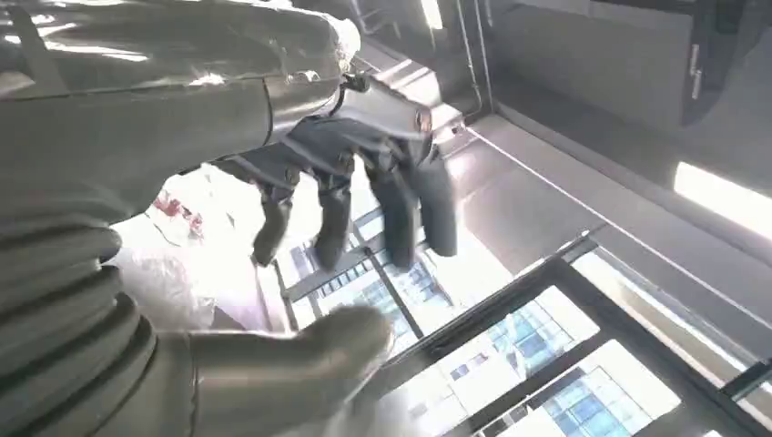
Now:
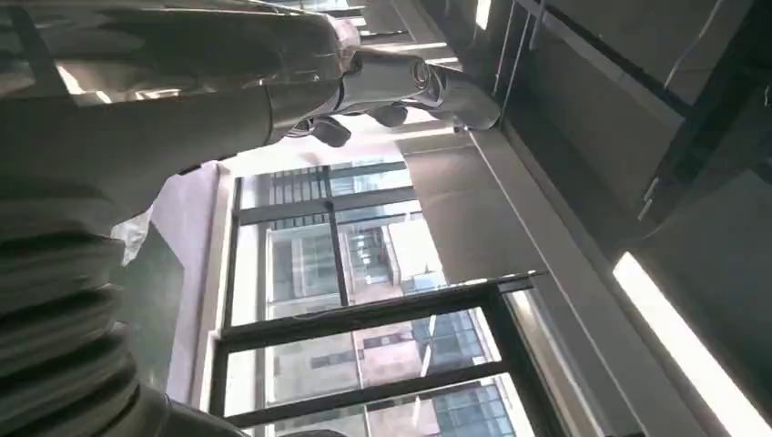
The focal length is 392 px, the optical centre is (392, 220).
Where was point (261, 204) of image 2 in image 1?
[303, 276]
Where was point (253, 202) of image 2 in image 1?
[295, 278]
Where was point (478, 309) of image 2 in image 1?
[552, 289]
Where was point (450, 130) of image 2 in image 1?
[449, 135]
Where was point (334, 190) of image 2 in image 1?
[365, 235]
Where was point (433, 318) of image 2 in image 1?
[510, 320]
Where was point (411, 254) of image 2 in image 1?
[462, 264]
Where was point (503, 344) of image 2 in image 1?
[594, 311]
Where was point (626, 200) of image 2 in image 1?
[650, 122]
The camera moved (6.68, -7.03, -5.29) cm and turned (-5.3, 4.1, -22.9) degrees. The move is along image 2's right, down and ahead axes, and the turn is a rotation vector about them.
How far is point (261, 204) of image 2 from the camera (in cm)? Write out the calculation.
Same point in image 1: (303, 276)
Lens distortion: small
With the camera's turn undone = (303, 276) rotated by (5.3, -4.1, 22.9) degrees = (266, 196)
Shift in y = 196 - 204 = -8 px, too small to triangulate
Estimated depth ~ 388.0 cm
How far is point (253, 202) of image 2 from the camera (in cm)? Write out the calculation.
Same point in image 1: (295, 278)
Lens distortion: small
With the camera's turn undone = (295, 278) rotated by (5.3, -4.1, 22.9) degrees = (258, 195)
Shift in y = 195 - 202 = -7 px, too small to triangulate
Estimated depth ~ 389.1 cm
